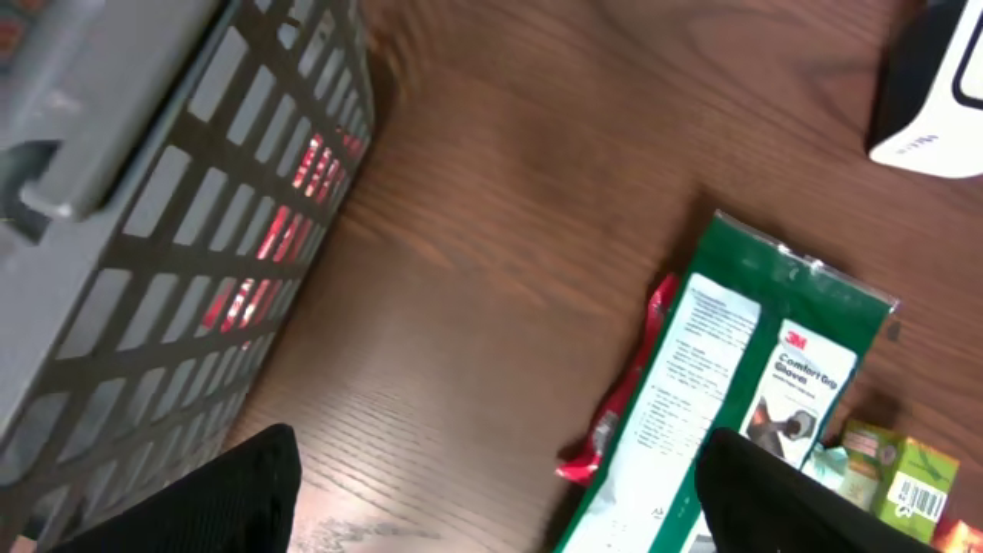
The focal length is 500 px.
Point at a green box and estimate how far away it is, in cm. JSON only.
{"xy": [899, 478], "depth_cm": 32.0}
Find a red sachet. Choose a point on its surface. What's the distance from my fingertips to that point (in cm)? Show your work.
Where the fingertips would meet: at (489, 453), depth ≈ 9.5 cm
Red sachet: at (578, 469), depth ≈ 35.5 cm
Ahead = object depth - fingertip depth = 35.5 - 9.5 = 26.0 cm
Right of the fingertips ≈ 6.0 cm
Down from the fingertips ≈ 10.4 cm
Straight-line distance = √(ahead² + right² + down²) = √(26.0² + 6.0² + 10.4²) = 28.6 cm
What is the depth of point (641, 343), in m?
0.374
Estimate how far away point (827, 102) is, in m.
0.393
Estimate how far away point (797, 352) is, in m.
0.329
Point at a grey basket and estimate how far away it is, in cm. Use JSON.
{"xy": [148, 289], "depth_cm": 14.7}
